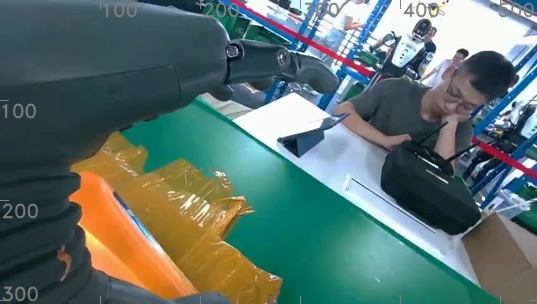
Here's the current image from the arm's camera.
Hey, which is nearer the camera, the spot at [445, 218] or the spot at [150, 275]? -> the spot at [150, 275]
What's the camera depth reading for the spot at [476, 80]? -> 91.8 cm
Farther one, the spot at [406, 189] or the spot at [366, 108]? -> the spot at [366, 108]
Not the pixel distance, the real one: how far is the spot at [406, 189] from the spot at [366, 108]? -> 55.9 cm
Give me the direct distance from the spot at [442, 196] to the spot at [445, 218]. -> 6.1 cm
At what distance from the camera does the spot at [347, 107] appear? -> 123.8 cm
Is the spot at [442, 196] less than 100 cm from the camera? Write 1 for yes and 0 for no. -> 1
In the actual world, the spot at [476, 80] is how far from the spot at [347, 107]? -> 48.1 cm
